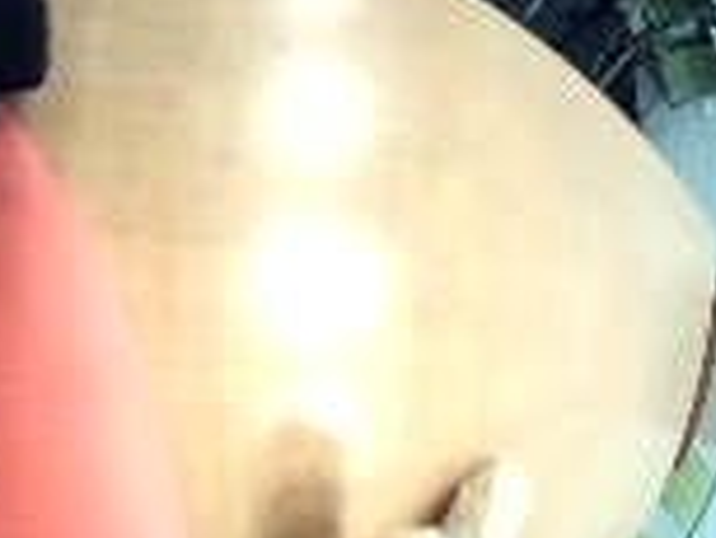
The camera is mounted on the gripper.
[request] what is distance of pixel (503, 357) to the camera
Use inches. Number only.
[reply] 2.7
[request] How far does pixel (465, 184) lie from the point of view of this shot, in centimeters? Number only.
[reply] 6.2
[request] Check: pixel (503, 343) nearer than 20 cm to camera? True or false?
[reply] True.
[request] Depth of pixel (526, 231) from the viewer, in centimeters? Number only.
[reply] 7.2
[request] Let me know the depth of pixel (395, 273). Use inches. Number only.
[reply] 2.1
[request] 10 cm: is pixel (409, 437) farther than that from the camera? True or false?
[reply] False.
